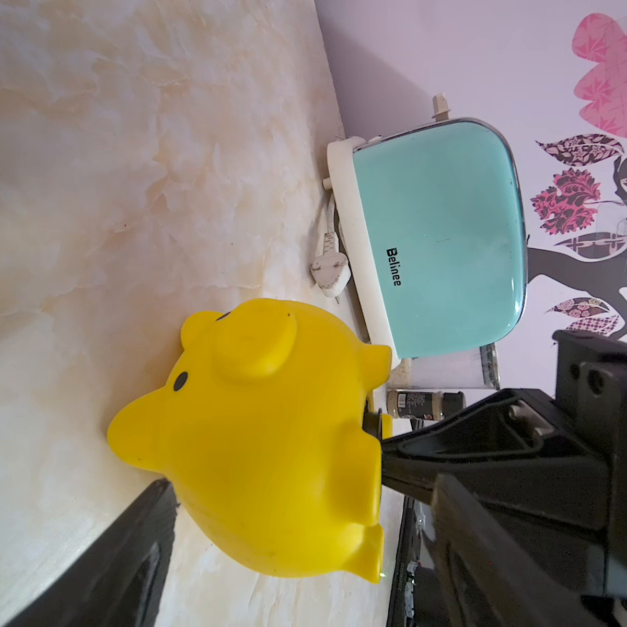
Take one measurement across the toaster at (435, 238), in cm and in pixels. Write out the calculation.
True size ≈ 25.4 cm
Opposite edges: (409, 130), (462, 350)
Apparent size = √((462 - 409)² + (350 - 130)²) = 226 px
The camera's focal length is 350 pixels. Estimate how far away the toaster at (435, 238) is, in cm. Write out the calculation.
Distance = focal length · true size / apparent size = 350 · 25.4 / 226 = 39.3 cm
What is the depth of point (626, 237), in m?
0.513
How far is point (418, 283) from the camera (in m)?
0.415
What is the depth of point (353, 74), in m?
0.552
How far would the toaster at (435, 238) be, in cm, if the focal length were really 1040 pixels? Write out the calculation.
Distance = focal length · true size / apparent size = 1040 · 25.4 / 226 = 116.9 cm
